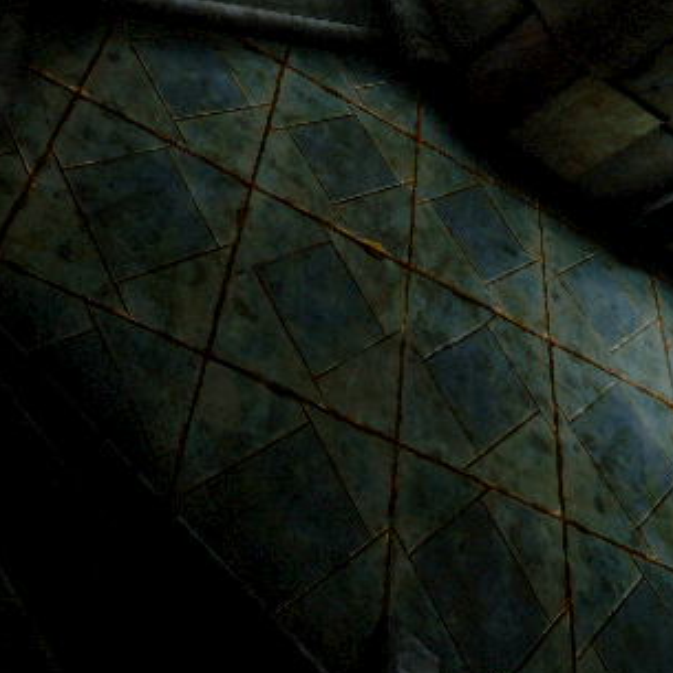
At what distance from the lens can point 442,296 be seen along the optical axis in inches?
151

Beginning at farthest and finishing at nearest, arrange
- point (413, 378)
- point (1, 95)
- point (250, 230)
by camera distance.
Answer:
point (413, 378) > point (250, 230) > point (1, 95)

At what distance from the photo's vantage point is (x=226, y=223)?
10.4ft

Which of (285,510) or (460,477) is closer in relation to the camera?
(285,510)

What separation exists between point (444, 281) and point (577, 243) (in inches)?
50.7

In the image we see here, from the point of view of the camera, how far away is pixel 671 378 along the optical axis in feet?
15.5

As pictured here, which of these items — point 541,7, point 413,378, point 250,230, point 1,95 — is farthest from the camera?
point 541,7

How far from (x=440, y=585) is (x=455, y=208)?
6.55 feet

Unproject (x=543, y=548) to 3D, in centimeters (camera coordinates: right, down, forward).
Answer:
(86, 88, 359)

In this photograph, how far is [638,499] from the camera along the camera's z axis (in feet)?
13.5

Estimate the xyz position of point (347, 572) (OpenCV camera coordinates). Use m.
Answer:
(0.01, 0.86, 2.95)

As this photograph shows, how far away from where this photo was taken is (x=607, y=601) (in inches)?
146

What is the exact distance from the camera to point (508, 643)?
3.29m

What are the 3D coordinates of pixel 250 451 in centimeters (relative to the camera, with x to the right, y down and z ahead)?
(-35, 43, 287)

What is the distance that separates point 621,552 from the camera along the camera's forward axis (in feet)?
12.7

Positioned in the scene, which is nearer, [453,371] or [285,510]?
[285,510]

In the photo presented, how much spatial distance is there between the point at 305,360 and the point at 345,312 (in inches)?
14.4

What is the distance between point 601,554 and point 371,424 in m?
1.30

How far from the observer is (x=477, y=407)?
3686 mm

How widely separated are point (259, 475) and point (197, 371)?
0.45 meters

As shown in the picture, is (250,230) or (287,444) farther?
(250,230)

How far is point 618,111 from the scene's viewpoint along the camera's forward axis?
161 inches

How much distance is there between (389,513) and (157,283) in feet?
4.35
